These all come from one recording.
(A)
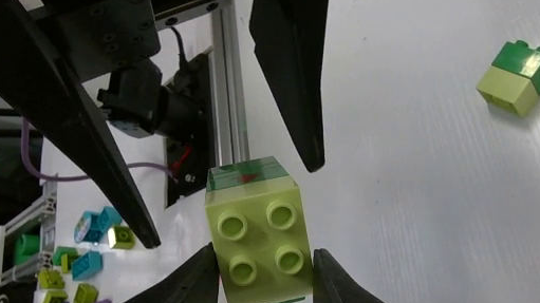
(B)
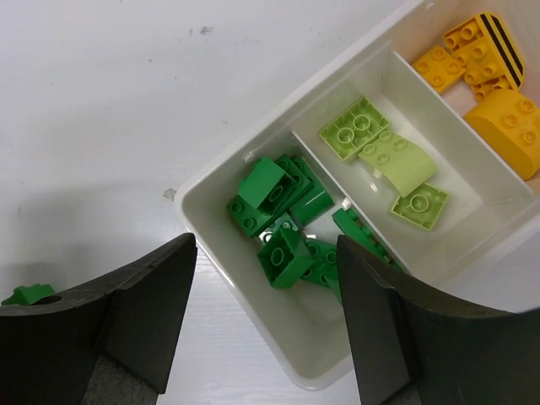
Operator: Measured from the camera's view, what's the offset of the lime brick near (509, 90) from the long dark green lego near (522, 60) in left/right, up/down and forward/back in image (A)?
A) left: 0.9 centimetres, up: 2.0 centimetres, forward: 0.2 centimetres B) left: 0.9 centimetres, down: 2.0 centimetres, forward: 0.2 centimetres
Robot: B) left: 0.9 centimetres, down: 2.0 centimetres, forward: 0.2 centimetres
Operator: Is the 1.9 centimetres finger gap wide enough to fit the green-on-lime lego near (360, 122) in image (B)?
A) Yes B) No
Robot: B) No
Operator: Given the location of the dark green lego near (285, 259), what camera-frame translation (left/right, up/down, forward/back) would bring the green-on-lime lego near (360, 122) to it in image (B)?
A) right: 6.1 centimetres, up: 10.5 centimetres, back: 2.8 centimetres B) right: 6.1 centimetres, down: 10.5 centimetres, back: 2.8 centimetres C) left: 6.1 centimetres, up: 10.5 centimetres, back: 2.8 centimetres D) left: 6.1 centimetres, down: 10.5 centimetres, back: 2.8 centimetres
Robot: D) left: 6.1 centimetres, down: 10.5 centimetres, back: 2.8 centimetres
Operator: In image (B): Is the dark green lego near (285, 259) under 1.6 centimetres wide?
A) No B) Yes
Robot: A) No
